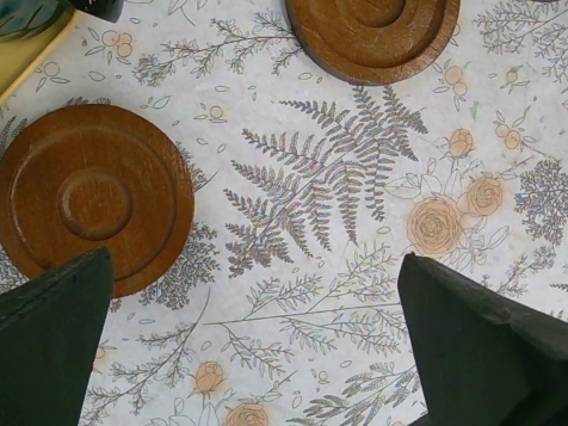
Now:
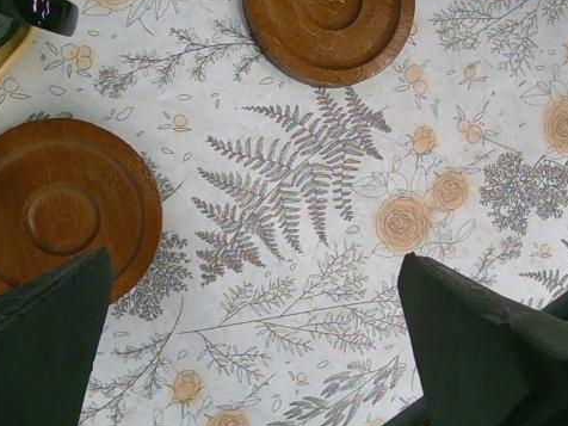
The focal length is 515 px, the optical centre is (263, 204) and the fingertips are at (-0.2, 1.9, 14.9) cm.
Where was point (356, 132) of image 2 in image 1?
[392, 131]
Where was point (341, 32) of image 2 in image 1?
[383, 30]
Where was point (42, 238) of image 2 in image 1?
[75, 222]
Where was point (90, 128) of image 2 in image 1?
[127, 115]
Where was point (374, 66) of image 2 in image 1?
[414, 65]
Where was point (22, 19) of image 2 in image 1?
[68, 4]
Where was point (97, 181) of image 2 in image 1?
[131, 169]
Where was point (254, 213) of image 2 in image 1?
[285, 208]
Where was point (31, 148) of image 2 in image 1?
[69, 132]
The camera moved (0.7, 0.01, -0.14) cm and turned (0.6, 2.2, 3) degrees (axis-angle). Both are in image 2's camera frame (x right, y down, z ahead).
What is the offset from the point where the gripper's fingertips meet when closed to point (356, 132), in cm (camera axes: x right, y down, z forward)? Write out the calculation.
Same point in image 1: (392, 131)
Lens distortion: small
Corrected for the turn = (392, 131) rotated by (-0.6, -2.2, -3) degrees = (367, 131)
Shift in x = 367 − 356 = 11 px
Pixels from centre = 367 − 263 = 104 px
Depth = (focal length × move right − pixels from centre × move ahead) / shift = (515 × 0.7 − 104 × (-0.14)) / 11 = (360.5 − (-14.56)) / 11 = 375.06 / 11 = 34.1 cm
Right of the camera = (x − centre x) × depth / focal length = (356 − 263) × 34.1 / 515 = 6.2 cm
Down from the camera = (y − centre y) × depth / focal length = (132 − 204) × 34.1 / 515 = -4.8 cm
From the fingertips = (right, down, depth) − fingertips = (6.2, -4.8, 34.1) − (-0.2, 1.9, 14.9) = (6.4, -6.7, 19.2) cm
Would closing now pinch that exact spot? no
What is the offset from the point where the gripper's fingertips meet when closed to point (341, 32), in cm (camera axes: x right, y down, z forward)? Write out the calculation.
Same point in image 1: (383, 30)
Lens distortion: small
Corrected for the turn = (383, 30) rotated by (-0.6, -2.2, -3) degrees = (353, 32)
Shift in x = 353 − 341 = 12 px
Pixels from centre = 353 − 263 = 90 px
Depth = (focal length × move right − pixels from centre × move ahead) / shift = (515 × 0.7 − 90 × (-0.14)) / 12 = (360.5 − (-12.6)) / 12 = 373.1 / 12 = 31.1 cm
Right of the camera = (x − centre x) × depth / focal length = (341 − 263) × 31.1 / 515 = 4.7 cm
Down from the camera = (y − centre y) × depth / focal length = (32 − 204) × 31.1 / 515 = -10.4 cm
From the fingertips = (right, down, depth) − fingertips = (4.7, -10.4, 31.1) − (-0.2, 1.9, 14.9) = (4.9, -12.3, 16.2) cm
Would closing now pinch that exact spot? no
